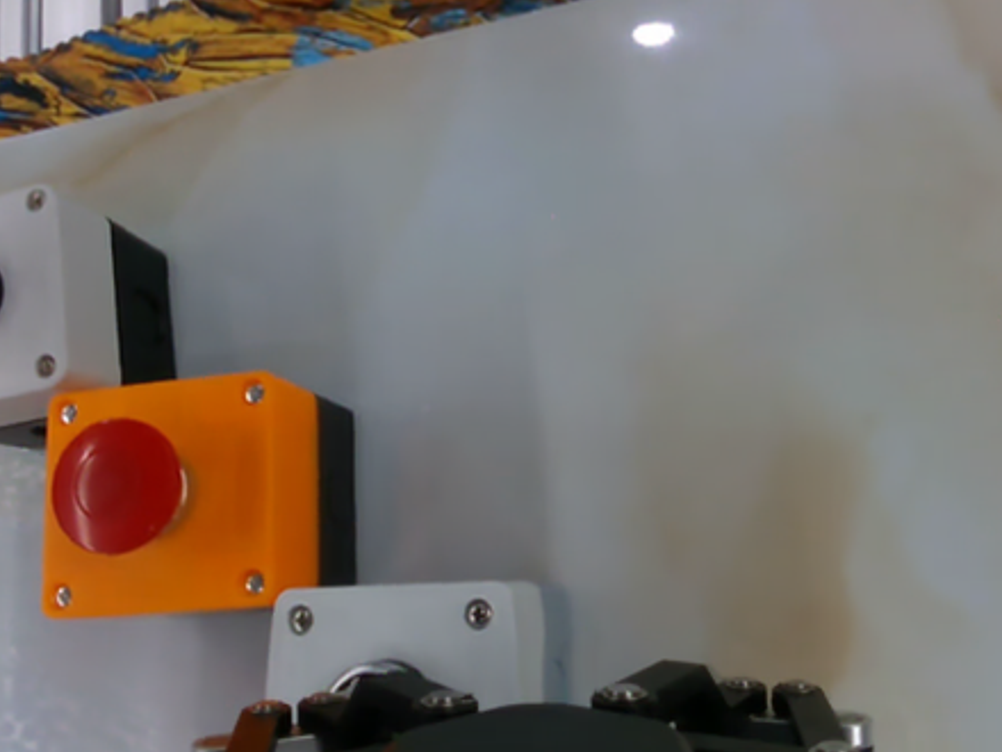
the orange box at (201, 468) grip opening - 3.9 inches.
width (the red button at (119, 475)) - 1.6 inches.
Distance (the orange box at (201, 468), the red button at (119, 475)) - 1.0 inches.
